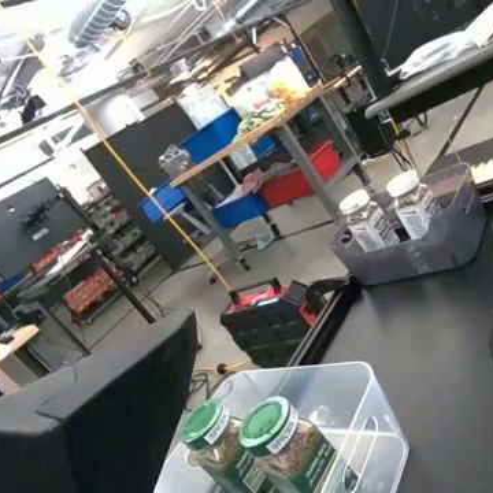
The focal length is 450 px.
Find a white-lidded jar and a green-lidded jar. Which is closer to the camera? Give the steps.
White-lidded jar: at (412, 196), depth ≈ 58.6 cm
Green-lidded jar: at (299, 459), depth ≈ 31.5 cm
Depths: 31.5 < 58.6
Answer: green-lidded jar
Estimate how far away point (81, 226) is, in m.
3.073
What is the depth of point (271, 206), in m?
3.637
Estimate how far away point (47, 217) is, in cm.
297.1
